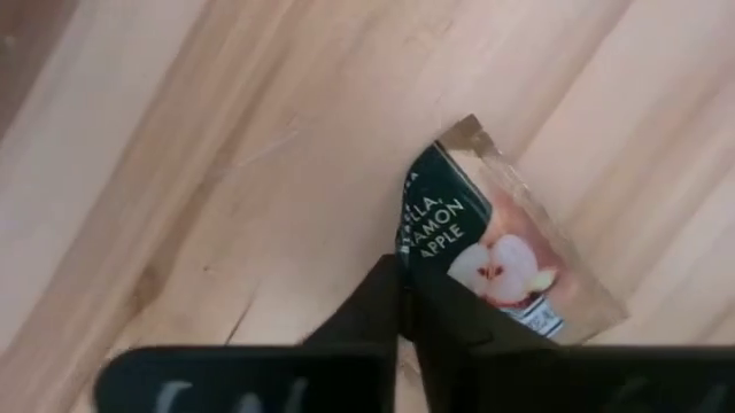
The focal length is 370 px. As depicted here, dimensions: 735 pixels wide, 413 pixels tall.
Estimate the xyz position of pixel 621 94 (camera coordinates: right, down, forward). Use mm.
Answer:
(57, -26, 84)

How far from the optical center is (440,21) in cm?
7.7

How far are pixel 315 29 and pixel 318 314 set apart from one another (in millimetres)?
64

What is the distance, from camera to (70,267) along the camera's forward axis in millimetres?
82

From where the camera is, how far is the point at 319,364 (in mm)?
34

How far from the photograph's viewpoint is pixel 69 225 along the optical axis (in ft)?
0.261

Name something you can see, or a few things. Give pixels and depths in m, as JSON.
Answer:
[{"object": "tea sachet", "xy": [495, 246], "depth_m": 0.088}]

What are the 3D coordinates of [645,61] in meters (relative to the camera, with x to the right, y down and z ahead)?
(0.062, -0.034, 0.083)

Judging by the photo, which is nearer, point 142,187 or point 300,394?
point 300,394

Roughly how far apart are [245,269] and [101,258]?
31 mm

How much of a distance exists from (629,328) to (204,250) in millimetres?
112

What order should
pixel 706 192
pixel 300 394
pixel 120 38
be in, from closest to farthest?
pixel 300 394
pixel 120 38
pixel 706 192

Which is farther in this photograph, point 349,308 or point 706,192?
point 706,192

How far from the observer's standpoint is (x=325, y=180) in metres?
0.082

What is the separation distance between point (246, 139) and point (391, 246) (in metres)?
0.040

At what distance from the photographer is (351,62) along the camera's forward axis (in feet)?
0.251

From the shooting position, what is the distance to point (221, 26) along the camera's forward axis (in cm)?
7.3

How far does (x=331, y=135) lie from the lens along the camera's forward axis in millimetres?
79
